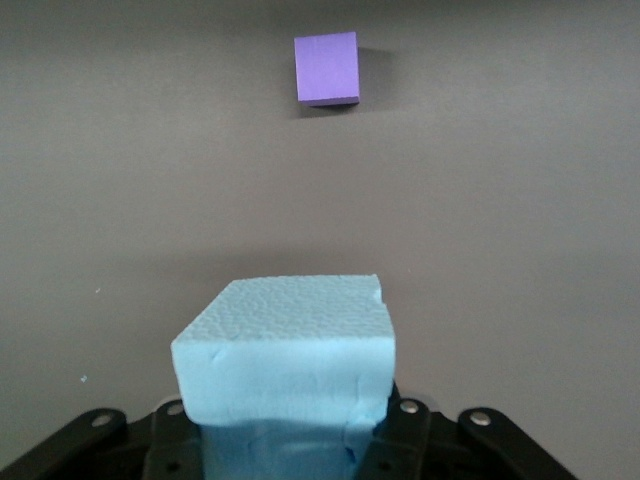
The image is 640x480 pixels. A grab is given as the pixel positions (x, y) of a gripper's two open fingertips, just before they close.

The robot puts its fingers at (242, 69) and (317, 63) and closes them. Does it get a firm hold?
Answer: No

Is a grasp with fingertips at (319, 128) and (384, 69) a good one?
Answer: No

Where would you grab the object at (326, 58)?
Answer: [[291, 76], [369, 69]]

